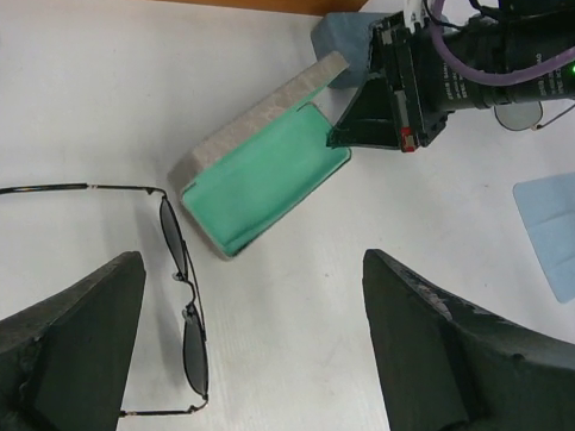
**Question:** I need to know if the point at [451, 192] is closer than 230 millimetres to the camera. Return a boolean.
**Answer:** False

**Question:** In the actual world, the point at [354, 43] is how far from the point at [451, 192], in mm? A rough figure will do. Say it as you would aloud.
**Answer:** One hundred eighty-three millimetres

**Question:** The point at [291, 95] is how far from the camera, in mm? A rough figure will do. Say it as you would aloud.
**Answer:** Three hundred thirty-eight millimetres

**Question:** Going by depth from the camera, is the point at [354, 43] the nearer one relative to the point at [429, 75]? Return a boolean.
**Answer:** False

